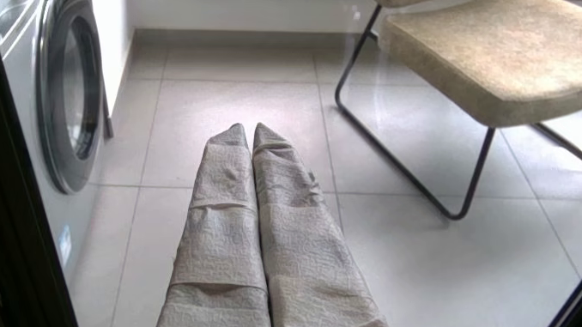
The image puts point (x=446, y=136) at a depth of 1.90 metres.
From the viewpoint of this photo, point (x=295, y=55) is 2.16 metres away.
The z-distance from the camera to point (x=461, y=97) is 1.46 metres.
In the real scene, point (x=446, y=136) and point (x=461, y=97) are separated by 0.45 metres, point to point.
